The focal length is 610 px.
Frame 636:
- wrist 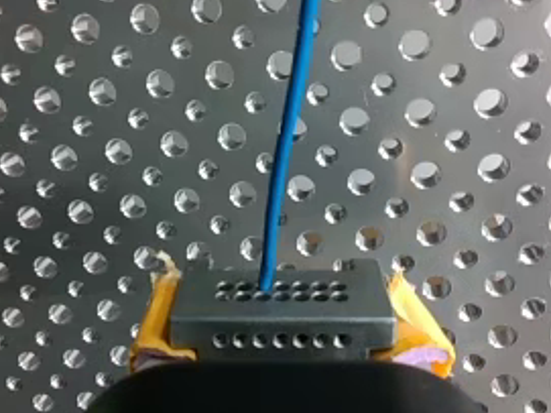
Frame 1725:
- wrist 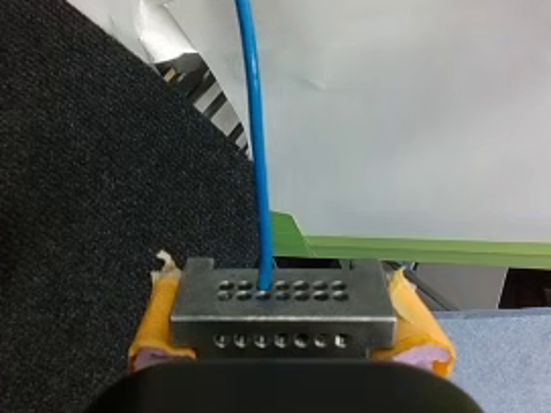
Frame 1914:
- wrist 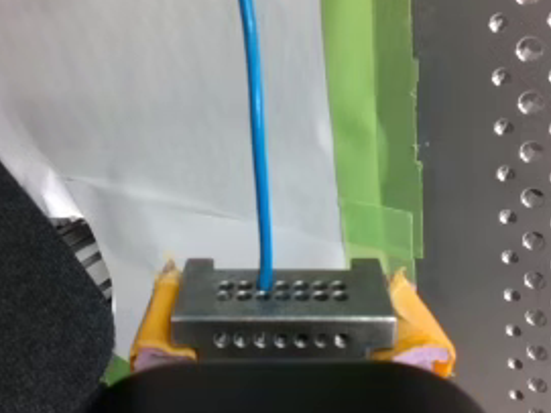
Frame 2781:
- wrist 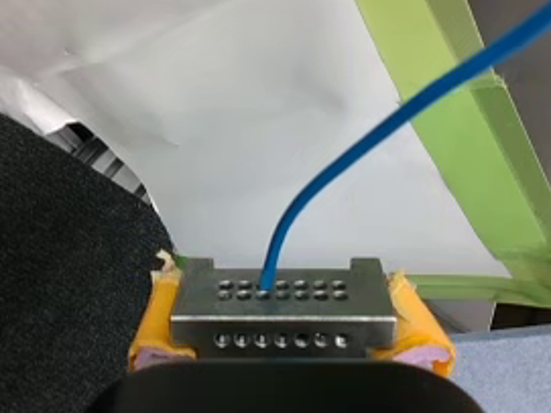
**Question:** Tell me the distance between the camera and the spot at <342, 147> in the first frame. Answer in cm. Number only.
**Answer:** 19.5

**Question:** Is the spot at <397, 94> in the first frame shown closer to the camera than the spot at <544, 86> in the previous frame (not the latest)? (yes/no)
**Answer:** yes

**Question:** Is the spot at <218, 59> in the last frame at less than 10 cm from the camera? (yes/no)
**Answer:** no

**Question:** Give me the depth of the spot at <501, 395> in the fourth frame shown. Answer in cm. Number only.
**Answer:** 36.1

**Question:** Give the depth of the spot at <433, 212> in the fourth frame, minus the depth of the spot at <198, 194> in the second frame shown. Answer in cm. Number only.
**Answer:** -11.7

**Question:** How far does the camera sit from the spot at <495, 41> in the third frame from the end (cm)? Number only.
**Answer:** 28.8

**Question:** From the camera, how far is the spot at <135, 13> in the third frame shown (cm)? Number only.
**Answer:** 33.6

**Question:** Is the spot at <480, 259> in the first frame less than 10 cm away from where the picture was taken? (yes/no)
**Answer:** no

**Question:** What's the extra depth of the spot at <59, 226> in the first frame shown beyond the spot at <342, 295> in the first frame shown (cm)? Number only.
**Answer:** 10.8

